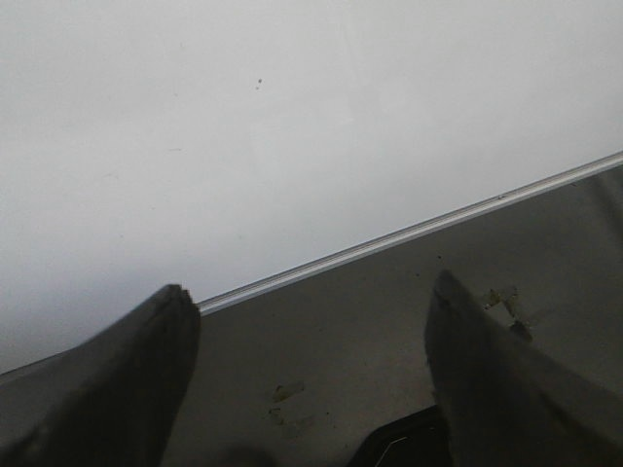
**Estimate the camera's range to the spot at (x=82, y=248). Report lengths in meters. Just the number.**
0.354

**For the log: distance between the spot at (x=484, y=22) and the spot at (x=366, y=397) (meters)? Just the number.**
0.872

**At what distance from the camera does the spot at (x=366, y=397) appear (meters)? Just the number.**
1.031

